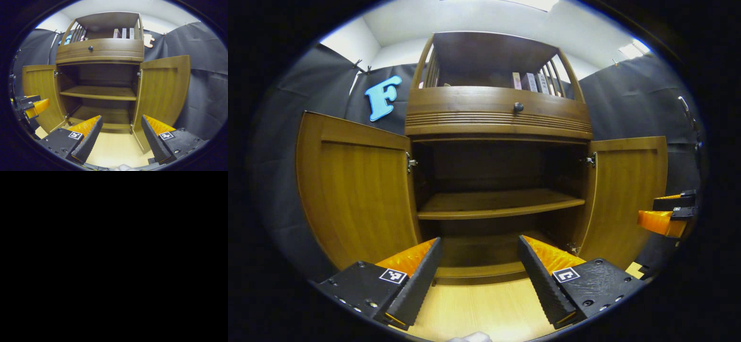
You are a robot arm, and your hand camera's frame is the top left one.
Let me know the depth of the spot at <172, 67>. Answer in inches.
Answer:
4.9 in
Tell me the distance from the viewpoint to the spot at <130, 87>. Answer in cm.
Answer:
61.7 cm
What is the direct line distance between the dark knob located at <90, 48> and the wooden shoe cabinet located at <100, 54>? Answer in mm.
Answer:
64 mm
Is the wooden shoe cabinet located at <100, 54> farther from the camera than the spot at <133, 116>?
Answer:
No
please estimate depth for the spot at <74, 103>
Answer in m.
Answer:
0.600 m
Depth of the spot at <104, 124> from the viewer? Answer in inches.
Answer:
18.6 in
